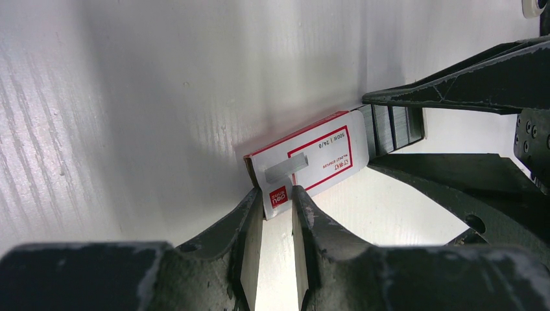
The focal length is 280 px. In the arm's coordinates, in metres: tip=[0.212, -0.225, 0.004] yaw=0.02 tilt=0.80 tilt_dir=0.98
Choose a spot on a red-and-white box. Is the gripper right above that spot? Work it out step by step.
Red-and-white box: at (316, 157)
Going straight down, the gripper lands at: (275, 191)
Error right in the image ≈ 0.021 m
Error up in the image ≈ 0.017 m
Image right, in the arm's axes = (cos(yaw), sin(yaw)) = (cos(0.02), sin(0.02)) = (1.000, 0.020)
Image up, in the arm's axes = (-sin(yaw), cos(yaw)) = (-0.020, 1.000)
Move = error right × image right + error up × image up = 0.021 × (1.000, 0.020) + 0.017 × (-0.020, 1.000) = (0.021, 0.017) m
Goal = tip + move = (0.212, -0.225) + (0.021, 0.017) = (0.233, -0.208) m
Length of the move = √(0.021² + 0.017²) = 0.027 m
Lined up (within 0.02 m)? 0.027 ≥ 0.02, so no
